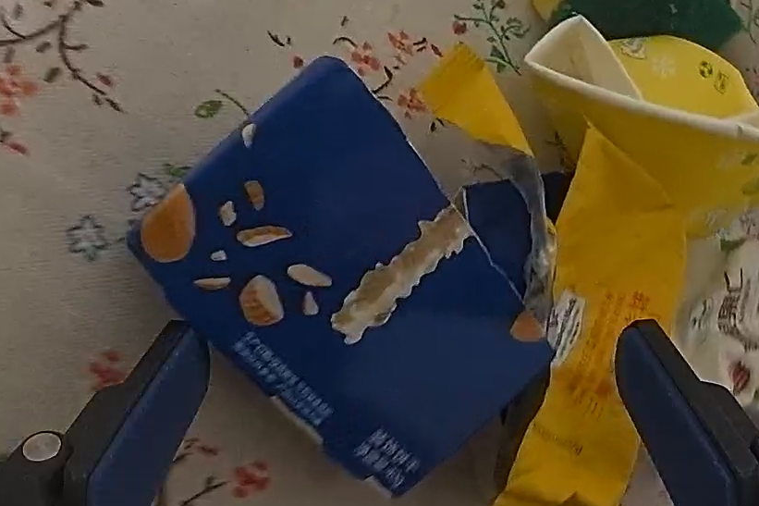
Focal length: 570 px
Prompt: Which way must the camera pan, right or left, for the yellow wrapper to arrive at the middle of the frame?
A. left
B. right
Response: B. right

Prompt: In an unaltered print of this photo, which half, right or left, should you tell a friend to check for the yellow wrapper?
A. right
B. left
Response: A. right

